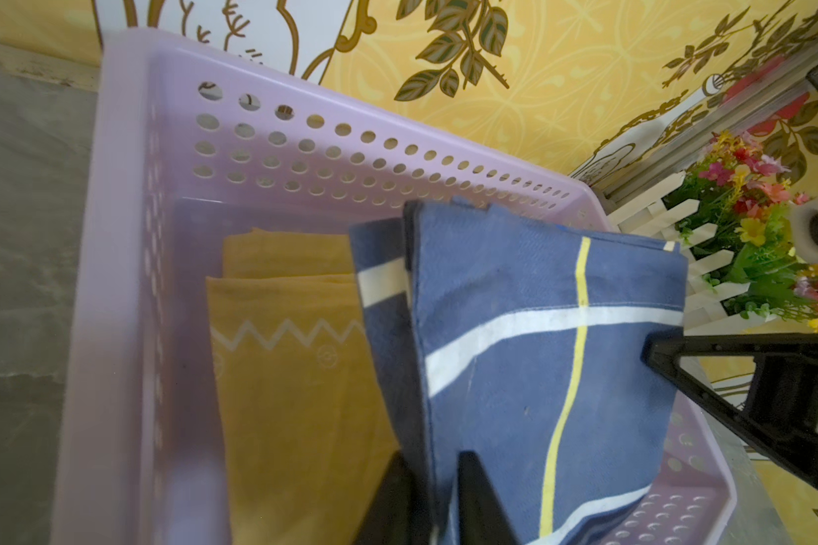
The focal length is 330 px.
* **L/R of the basket @ (228, 147) w.r.t. gripper:** left
* **end effector advance needed to reach the yellow cloth @ (307, 431):** 0.04m
* **the basket @ (228, 147) forward distance from tips along the gripper's pointing direction:** 0.11m
* **TCP lateral offset to the yellow cloth @ (307, 431):** left by 0.05m
